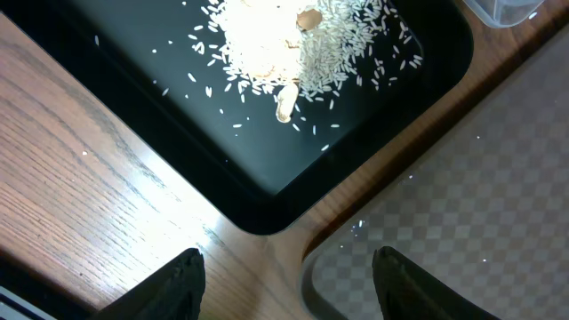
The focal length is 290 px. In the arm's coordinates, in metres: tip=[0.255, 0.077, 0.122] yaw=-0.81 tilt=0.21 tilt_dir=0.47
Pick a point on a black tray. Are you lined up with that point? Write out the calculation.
Black tray: pixel (263, 173)
Spot straight below the gripper: (275, 161)
Error right in the picture ≈ -0.010 m
Error up in the picture ≈ -0.010 m
Picture right, in the arm's axes = (cos(yaw), sin(yaw)) = (cos(-0.81), sin(-0.81)) = (0.689, -0.724)
Picture up, in the arm's axes = (-sin(yaw), cos(yaw)) = (0.724, 0.689)
Move = error right × picture right + error up × picture up = -0.010 × (0.689, -0.724) + (-0.010) × (0.724, 0.689) = (-0.014, 0.000) m
New position = tip + move = (0.255, 0.077) + (-0.014, 0.000) = (0.241, 0.077) m
Distance to move = √((-0.014)² + 0.000²) = 0.014 m
Lined up (within 0.02 m)? 0.014 < 0.02, so yes
